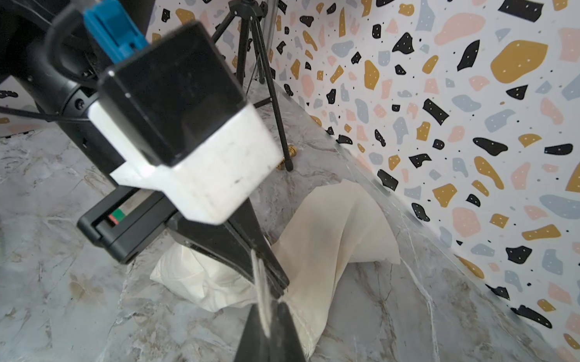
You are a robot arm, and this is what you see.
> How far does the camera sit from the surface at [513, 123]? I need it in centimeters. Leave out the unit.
45.6
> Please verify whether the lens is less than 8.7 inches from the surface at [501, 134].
No.
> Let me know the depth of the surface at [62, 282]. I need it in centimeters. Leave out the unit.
37.2
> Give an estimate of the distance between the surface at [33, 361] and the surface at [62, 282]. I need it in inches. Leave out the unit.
3.6
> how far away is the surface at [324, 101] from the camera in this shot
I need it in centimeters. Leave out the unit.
72.8
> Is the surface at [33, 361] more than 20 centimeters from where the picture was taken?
Yes.
